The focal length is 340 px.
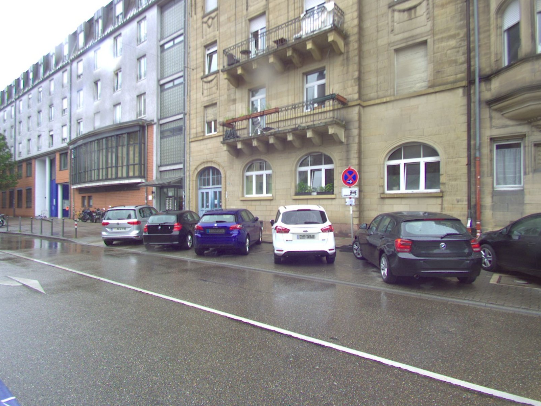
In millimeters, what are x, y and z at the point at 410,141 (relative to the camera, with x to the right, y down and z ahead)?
(5317, -2271, 13199)

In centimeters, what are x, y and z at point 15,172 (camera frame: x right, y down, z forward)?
(-3414, -397, 4305)

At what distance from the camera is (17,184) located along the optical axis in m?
37.7

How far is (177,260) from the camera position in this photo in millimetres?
10588

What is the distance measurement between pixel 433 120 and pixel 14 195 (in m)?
50.3

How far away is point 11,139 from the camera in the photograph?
44.8 meters

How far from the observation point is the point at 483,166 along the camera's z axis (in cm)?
1168

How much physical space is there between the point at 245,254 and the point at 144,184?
568 inches

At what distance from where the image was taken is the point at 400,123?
1327 cm

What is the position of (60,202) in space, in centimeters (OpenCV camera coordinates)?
(-2229, -8, 3445)

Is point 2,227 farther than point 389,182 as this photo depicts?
Yes

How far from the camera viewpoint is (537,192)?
10.9 m

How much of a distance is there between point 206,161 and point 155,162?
5.46 metres

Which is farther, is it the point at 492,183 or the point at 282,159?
the point at 282,159

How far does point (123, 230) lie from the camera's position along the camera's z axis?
13.4m

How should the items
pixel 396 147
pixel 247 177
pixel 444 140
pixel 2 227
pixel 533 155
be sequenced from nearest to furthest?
pixel 533 155 < pixel 444 140 < pixel 396 147 < pixel 247 177 < pixel 2 227

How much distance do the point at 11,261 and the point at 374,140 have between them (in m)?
13.3

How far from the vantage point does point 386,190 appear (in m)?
13.8

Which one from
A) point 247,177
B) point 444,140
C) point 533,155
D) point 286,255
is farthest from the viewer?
point 247,177

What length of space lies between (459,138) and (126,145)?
21154mm

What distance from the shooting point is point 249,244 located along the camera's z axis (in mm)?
11042

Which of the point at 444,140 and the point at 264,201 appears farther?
the point at 264,201

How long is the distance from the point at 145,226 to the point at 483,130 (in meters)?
12.0
